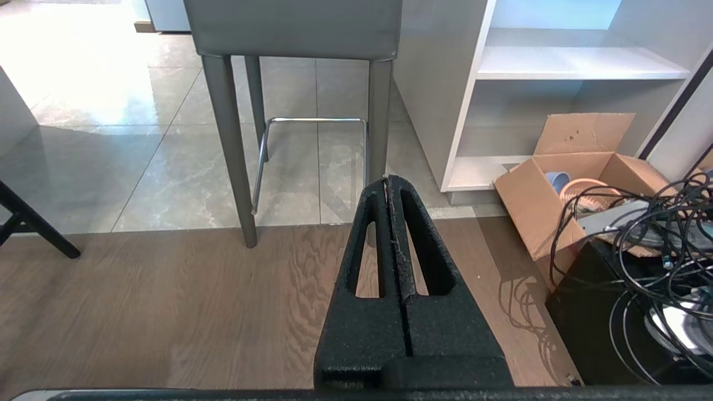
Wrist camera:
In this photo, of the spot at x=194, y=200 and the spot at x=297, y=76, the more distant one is the spot at x=297, y=76.
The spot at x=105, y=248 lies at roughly 102.2 cm from the camera.
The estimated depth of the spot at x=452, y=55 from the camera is 96.5 cm.
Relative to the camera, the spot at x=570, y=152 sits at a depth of 104.7 cm.
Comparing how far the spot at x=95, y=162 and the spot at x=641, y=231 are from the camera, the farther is the spot at x=95, y=162.
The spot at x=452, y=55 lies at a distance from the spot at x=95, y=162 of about 128.8 cm.
